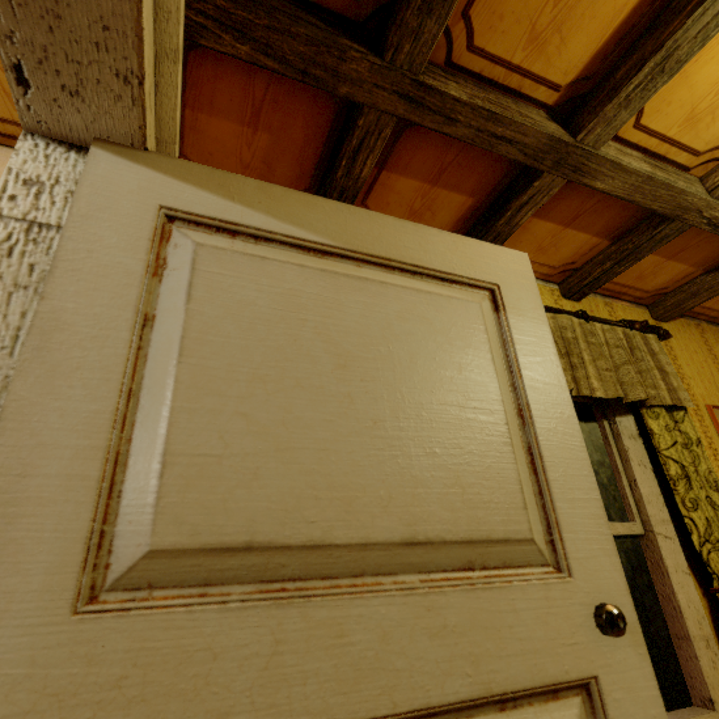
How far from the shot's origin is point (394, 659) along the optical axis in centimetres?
63

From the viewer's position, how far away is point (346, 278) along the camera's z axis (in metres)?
0.92

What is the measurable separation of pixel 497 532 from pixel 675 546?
77.4 inches

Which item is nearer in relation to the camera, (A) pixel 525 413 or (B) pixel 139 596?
(B) pixel 139 596

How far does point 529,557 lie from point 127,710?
685mm

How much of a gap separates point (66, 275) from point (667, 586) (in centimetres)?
271

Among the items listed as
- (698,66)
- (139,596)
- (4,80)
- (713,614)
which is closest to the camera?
(139,596)

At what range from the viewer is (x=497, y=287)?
1.12 metres

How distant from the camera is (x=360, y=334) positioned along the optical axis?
87cm

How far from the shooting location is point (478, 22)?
1404 millimetres

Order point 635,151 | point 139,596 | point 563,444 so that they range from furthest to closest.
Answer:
point 635,151 > point 563,444 > point 139,596

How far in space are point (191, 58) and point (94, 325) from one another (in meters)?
1.26

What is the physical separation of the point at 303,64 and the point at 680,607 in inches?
110

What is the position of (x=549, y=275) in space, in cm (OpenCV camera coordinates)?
(120, -53, 269)

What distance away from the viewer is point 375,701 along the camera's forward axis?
60 cm

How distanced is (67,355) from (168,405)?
0.55ft

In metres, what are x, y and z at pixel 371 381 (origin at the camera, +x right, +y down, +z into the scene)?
(0.02, 0.04, 0.83)

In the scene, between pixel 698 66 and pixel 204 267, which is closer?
pixel 204 267

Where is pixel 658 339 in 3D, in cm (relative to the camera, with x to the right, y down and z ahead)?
(183, -12, 262)

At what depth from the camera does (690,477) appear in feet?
7.33

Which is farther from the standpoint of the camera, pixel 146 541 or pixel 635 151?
pixel 635 151

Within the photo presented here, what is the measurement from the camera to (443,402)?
0.88 metres

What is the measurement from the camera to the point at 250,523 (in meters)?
0.63
